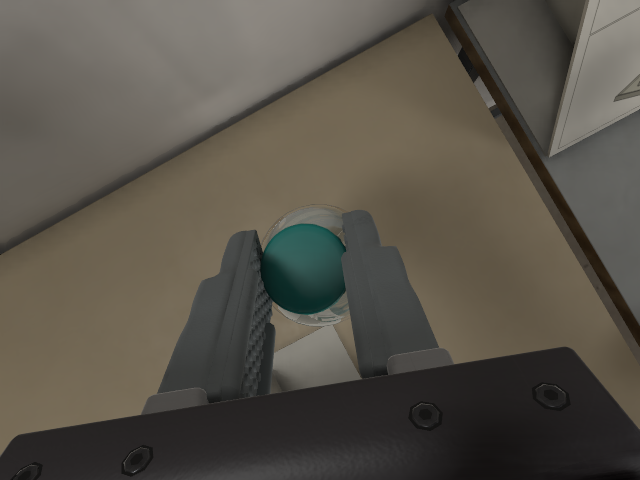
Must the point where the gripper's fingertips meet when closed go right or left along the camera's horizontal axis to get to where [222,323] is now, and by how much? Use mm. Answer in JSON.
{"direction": "left", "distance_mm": 19}

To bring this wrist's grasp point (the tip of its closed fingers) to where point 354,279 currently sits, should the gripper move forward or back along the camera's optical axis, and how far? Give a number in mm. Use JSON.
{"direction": "back", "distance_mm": 45}

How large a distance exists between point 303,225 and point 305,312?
0.030 m

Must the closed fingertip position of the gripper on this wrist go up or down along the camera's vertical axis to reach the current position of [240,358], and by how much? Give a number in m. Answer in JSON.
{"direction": "down", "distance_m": 0.022}

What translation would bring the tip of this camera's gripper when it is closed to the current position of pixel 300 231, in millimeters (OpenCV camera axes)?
(-1, -8, -14)

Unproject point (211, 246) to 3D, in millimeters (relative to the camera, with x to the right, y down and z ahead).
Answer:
(-122, 7, 453)

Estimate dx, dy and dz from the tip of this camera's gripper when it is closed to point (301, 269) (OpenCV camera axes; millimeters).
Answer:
(-1, 5, -15)

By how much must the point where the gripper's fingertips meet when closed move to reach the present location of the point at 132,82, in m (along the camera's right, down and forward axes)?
(-0.147, -0.132, 0.172)

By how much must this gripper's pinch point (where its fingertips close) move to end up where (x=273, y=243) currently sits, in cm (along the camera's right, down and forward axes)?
(-1.1, -0.4, -1.4)

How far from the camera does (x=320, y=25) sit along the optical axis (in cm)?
38.2

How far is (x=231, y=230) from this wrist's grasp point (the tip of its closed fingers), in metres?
0.314

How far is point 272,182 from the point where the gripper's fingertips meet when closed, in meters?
0.310

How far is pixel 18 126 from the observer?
0.308 metres

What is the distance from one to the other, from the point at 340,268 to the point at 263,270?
27 millimetres

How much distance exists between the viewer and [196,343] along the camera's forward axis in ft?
0.313

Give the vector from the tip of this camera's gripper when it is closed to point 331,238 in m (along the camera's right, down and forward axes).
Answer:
(0.009, -0.005, -0.015)

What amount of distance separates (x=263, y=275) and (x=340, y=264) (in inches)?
1.06

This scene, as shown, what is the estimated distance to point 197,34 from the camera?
1.021ft

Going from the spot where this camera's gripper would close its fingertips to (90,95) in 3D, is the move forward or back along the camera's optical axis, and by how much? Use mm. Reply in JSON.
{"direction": "forward", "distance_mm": 162}

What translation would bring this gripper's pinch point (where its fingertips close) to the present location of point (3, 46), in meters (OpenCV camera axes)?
(-0.184, -0.120, 0.086)
